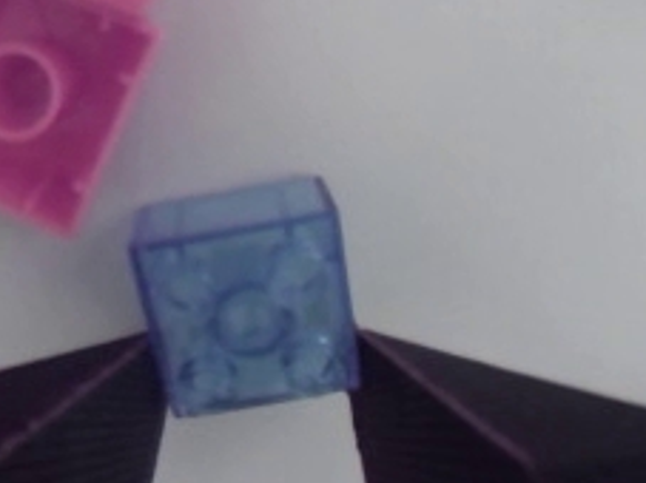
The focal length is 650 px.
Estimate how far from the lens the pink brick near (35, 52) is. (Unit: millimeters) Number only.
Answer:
76
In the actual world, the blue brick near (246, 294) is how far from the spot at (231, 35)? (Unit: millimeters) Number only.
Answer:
42
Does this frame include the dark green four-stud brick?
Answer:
No.
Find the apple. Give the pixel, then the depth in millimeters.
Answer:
Can't see any apple.
